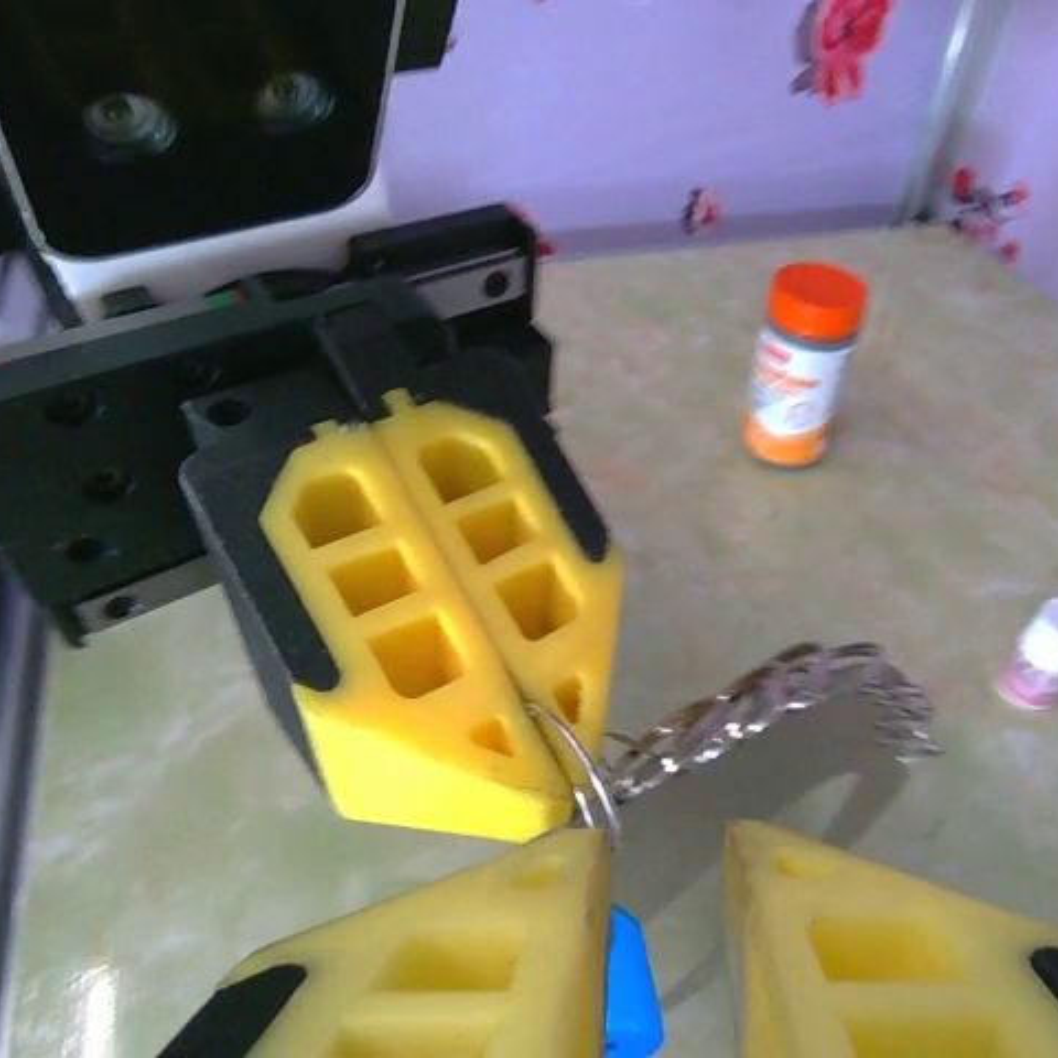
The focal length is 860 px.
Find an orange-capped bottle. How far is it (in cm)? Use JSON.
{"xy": [801, 362], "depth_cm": 45.8}
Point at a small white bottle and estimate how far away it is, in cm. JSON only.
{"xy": [1050, 651], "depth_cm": 37.6}
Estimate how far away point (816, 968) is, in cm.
6.3
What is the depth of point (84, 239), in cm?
11.9
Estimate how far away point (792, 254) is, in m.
0.717
